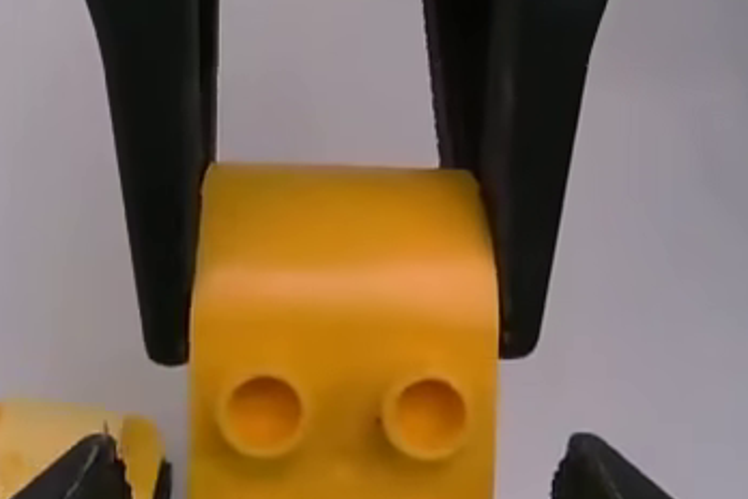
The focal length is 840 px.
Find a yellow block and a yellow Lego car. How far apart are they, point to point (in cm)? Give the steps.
Yellow block: at (342, 375), depth ≈ 8.4 cm
Yellow Lego car: at (18, 437), depth ≈ 22.2 cm
Difference across the image ≈ 9.7 cm
Depth difference = 22.2 - 8.4 = 13.8 cm
Straight-line distance = sqrt(difference across the image^2 + depth difference^2) = sqrt(9.7^2 + 13.8^2) = 16.9 cm
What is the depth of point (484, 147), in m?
0.096
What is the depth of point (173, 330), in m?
0.091
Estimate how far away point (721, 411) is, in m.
0.295
